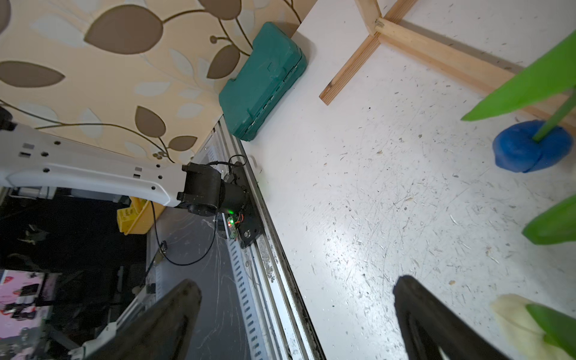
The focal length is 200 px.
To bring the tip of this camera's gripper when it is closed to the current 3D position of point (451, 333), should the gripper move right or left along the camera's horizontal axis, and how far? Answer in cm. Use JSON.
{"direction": "right", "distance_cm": 5.1}

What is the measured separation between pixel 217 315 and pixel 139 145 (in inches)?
20.51

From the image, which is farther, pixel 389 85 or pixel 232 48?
pixel 232 48

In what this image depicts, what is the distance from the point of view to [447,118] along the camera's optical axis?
0.257m

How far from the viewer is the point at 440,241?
0.763ft

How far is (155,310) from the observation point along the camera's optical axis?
78 mm

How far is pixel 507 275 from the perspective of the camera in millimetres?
195

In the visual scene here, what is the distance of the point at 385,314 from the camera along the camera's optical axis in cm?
25.0

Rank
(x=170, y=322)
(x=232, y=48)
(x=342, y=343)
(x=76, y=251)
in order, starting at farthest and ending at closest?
(x=76, y=251) → (x=232, y=48) → (x=342, y=343) → (x=170, y=322)

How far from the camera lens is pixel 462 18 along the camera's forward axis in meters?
0.274

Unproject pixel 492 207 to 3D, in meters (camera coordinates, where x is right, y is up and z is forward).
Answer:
(0.210, -0.031, 0.212)

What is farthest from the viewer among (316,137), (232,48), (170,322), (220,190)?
(232,48)

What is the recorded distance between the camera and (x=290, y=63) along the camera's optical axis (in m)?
0.429

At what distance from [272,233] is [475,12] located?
445 millimetres

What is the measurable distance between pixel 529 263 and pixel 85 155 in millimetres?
537

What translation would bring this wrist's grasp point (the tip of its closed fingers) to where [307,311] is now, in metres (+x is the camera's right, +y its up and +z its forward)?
(0.023, -0.157, 0.237)

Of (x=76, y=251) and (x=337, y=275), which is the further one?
(x=76, y=251)

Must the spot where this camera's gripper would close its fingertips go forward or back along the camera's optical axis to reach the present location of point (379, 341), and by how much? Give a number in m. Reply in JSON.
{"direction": "forward", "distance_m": 0.153}

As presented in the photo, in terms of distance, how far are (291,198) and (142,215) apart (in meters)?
0.647

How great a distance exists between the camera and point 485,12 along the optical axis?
0.258m

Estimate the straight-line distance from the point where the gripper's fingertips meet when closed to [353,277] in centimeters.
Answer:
22.3

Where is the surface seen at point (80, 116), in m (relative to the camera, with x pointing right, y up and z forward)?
(-0.542, 0.141, 0.513)

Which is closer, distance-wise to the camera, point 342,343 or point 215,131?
point 342,343

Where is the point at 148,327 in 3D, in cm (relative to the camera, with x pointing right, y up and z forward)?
(-5.1, -5.0, 7.1)

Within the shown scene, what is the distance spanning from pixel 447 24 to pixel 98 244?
134.4 centimetres

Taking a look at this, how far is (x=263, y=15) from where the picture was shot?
1.670ft

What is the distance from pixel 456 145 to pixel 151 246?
36.89 inches
